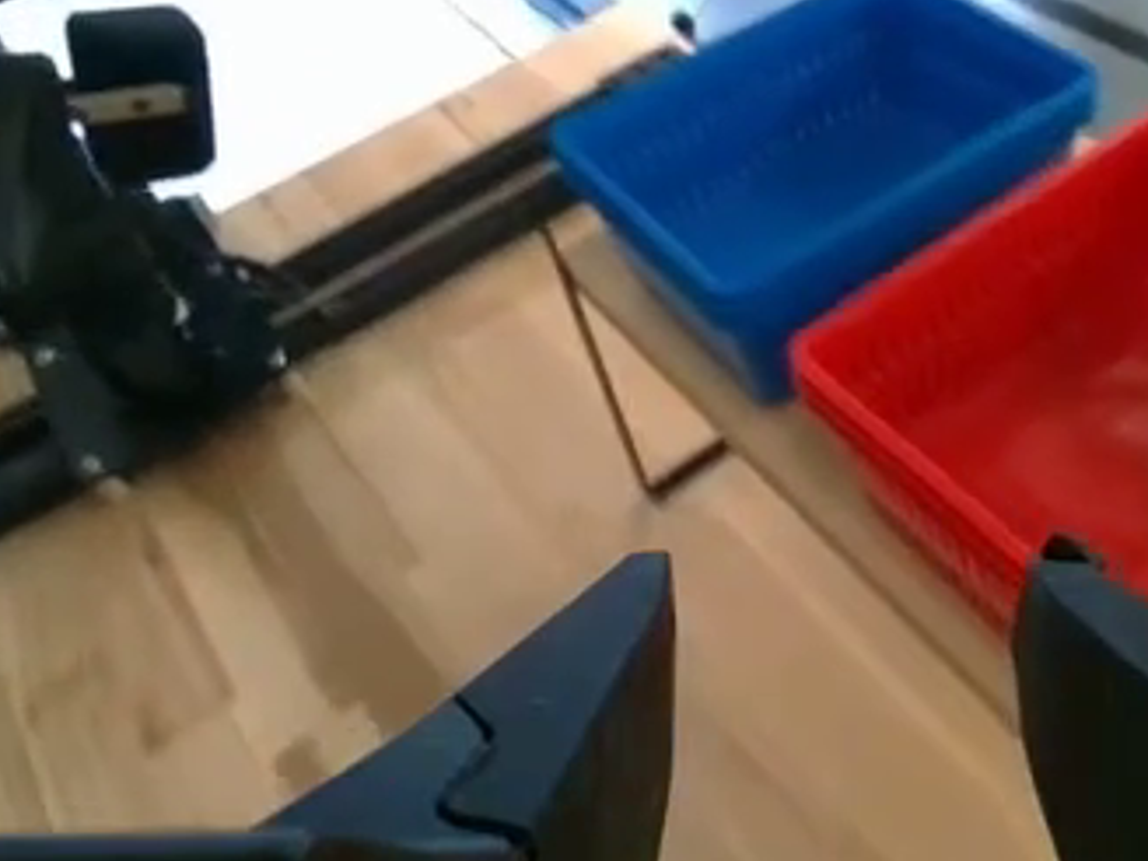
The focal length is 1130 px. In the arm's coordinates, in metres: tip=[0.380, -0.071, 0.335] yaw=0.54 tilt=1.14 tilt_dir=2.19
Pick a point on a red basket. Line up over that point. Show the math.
Red basket: at (1132, 358)
Going straight down, the gripper lands: below the picture
Gap right in the picture ≈ 0.087 m
Gap up in the picture ≈ 0.205 m
Picture right, in the arm's axes = (cos(yaw), sin(yaw)) = (cos(0.54), sin(0.54)) = (0.858, 0.514)
Picture up, in the arm's axes = (-sin(yaw), cos(yaw)) = (-0.514, 0.858)
Move = gap right × picture right + gap up × picture up = 0.087 × (0.858, 0.514) + 0.205 × (-0.514, 0.858) = (-0.031, 0.221) m
Goal = tip + move = (0.380, -0.071) + (-0.031, 0.221) = (0.349, 0.150) m
Distance to move = √((-0.031)² + 0.221²) = 0.223 m
Lined up before moving (within 0.02 m)? 0.223 ≥ 0.02, so no
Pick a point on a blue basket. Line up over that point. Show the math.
Blue basket: at (806, 152)
Going straight down, the gripper lands: below the picture
Gap right in the picture ≈ -0.014 m
Gap up in the picture ≈ 0.340 m
Picture right, in the arm's axes = (cos(yaw), sin(yaw)) = (cos(0.54), sin(0.54)) = (0.858, 0.514)
Picture up, in the arm's axes = (-sin(yaw), cos(yaw)) = (-0.514, 0.858)
Move = gap right × picture right + gap up × picture up = -0.014 × (0.858, 0.514) + 0.340 × (-0.514, 0.858) = (-0.187, 0.285) m
Goal = tip + move = (0.380, -0.071) + (-0.187, 0.285) = (0.193, 0.214) m
Distance to move = √((-0.187)² + 0.285²) = 0.341 m
Lined up before moving (within 0.02 m)? 0.341 ≥ 0.02, so no
